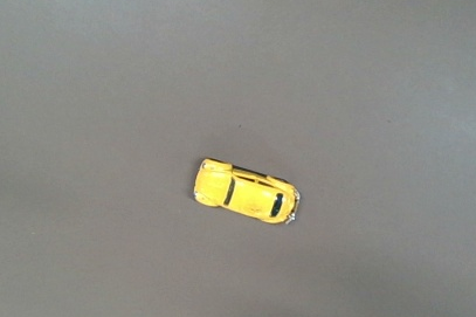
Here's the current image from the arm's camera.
Determine whether the car is wider than 2 centimeters. Reply YES or NO.
=> YES
Next: overall length of the car. (in centimetres)
=> about 11.1 centimeters
Find the distance between the car and the camera. (in centimetres)
=> about 45.5 centimeters
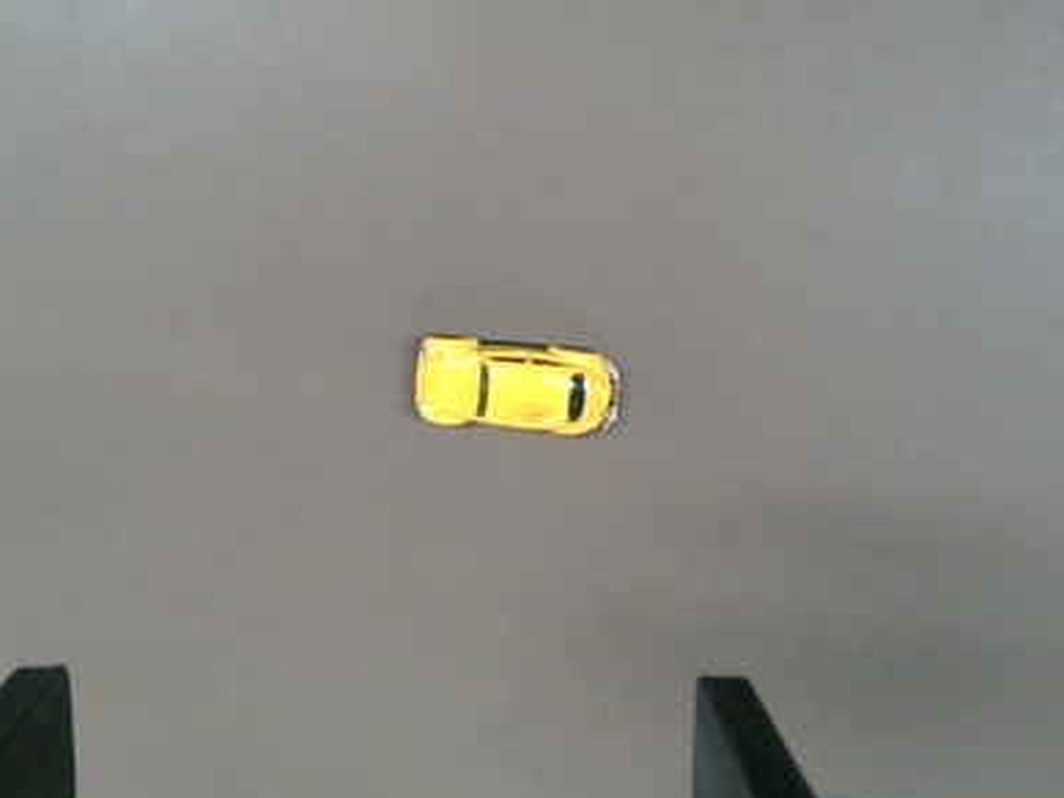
Find the distance between the car and the camera. (in centimetres)
=> about 56.1 centimeters
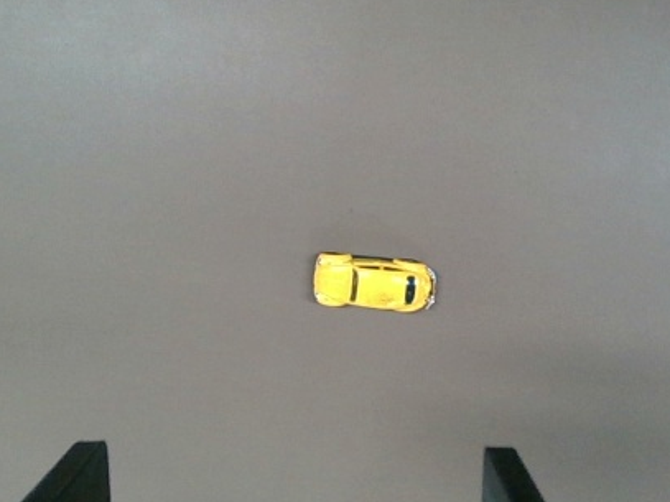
Find the distance between the car and the camera. (in centimetres)
=> about 56.4 centimeters
